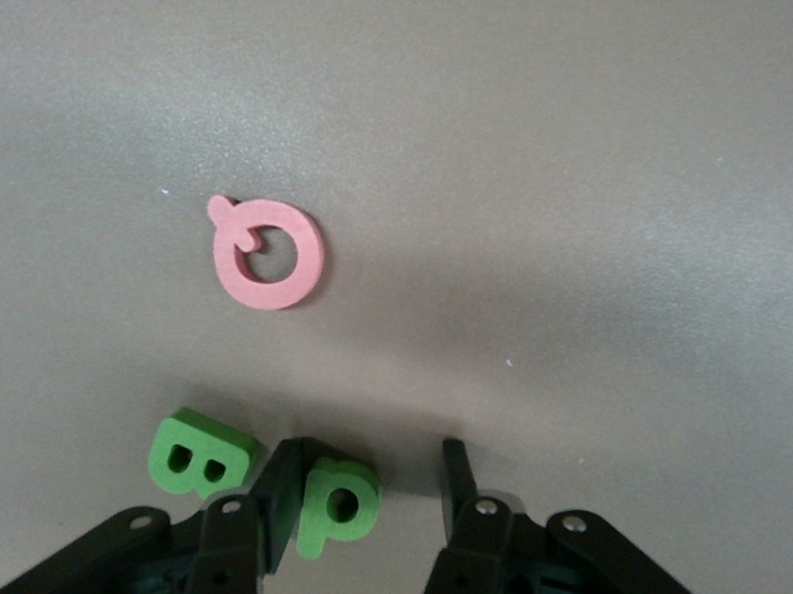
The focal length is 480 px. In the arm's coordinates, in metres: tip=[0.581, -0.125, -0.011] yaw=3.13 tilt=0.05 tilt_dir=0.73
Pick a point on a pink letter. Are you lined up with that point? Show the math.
Pink letter: pixel (268, 254)
Spot straight below the gripper: (370, 483)
Gap right in the image ≈ -0.029 m
Gap up in the image ≈ 0.080 m
Image right, in the arm's axes = (cos(yaw), sin(yaw)) = (cos(3.13), sin(3.13)) = (-1.000, 0.012)
Image up, in the arm's axes = (-sin(yaw), cos(yaw)) = (-0.012, -1.000)
Move = gap right * image right + gap up * image up = -0.029 * (-1.000, 0.012) + 0.080 * (-0.012, -1.000) = (0.028, -0.080) m
New position = tip + move = (0.581, -0.125) + (0.028, -0.080) = (0.609, -0.205) m
Length of the move = sqrt(0.028^2 + (-0.080)^2) = 0.085 m
Lined up (within 0.02 m)? 0.085 >= 0.02, so no
